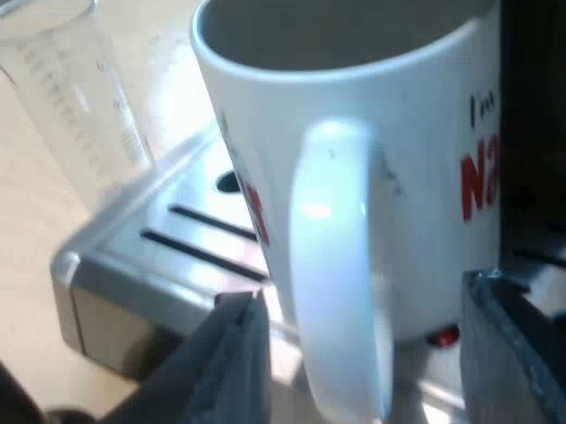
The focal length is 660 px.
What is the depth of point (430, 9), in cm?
18.1
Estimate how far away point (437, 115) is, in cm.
15.6
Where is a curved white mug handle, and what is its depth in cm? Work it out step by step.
Location: (346, 343)
Edge pixels: (291, 276), (371, 271)
Size in the image = √((371 - 291)² + (276 - 271)²) = 80 px
True size ≈ 1.5 cm
Depth = focal length × true size / size in the image = 660 × 1.5 / 80 = 12.4 cm
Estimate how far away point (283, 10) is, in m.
0.187
